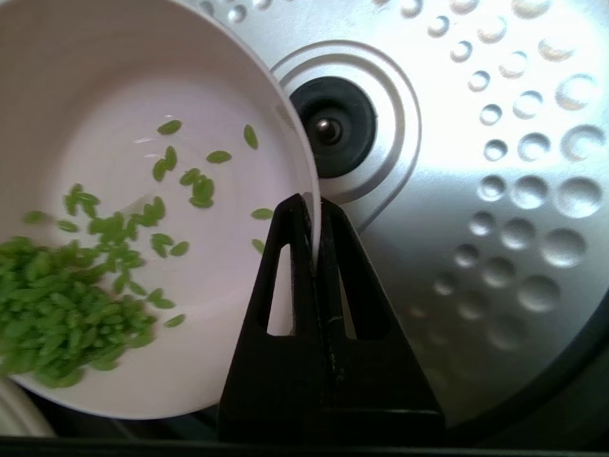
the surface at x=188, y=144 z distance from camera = 16.0 cm
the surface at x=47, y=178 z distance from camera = 15.9 cm
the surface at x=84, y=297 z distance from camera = 16.2 cm
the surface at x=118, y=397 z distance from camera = 14.8 cm
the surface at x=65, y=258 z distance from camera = 16.3 cm
